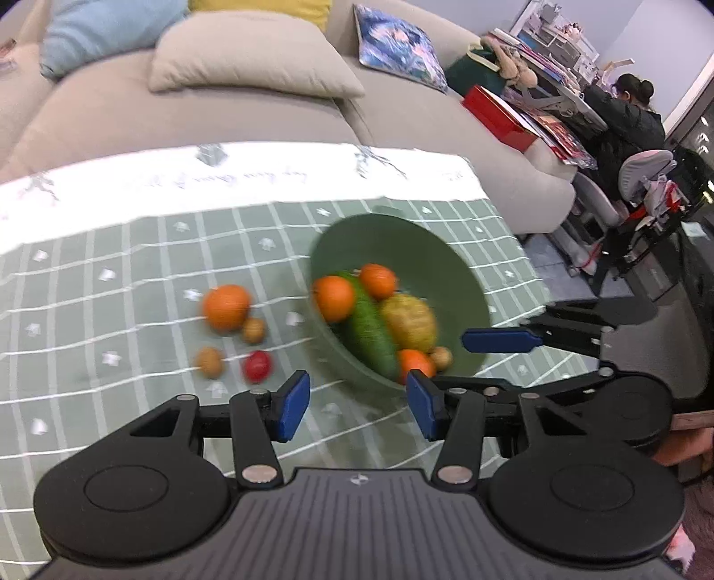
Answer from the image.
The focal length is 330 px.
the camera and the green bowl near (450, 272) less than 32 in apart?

Yep

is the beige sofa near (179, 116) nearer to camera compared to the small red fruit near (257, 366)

Nope

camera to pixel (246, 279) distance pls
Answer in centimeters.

33.4 cm

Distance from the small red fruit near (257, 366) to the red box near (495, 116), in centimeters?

102.7 cm

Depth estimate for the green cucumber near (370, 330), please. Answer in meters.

0.282 m

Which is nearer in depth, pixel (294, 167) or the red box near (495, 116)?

Pixel (294, 167)

